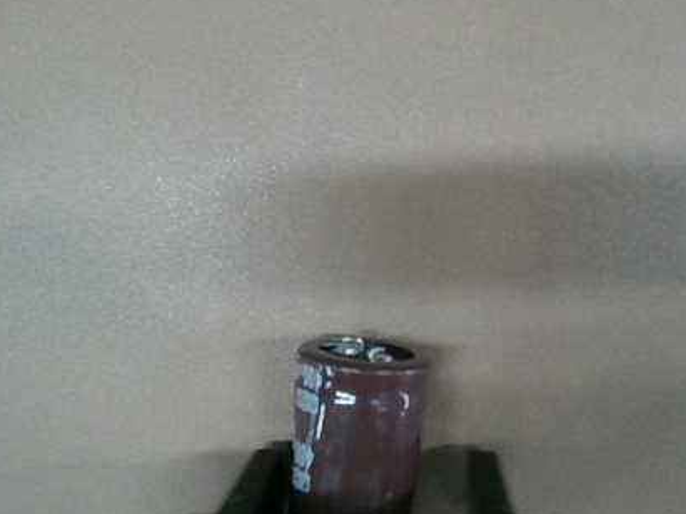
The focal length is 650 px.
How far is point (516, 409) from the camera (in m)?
0.158
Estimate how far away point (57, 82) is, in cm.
15.6
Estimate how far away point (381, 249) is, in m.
0.157
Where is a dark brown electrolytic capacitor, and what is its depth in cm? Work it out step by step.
Location: (358, 423)
Endpoints: (291, 489), (413, 500)
Span in the image = sqrt((413 - 291)**2 + (500 - 489)**2) = 122 px
True span ~ 2.6 cm
Distance = focal length * true span / span in the image = 650 * 2.6 / 122 = 13.9 cm
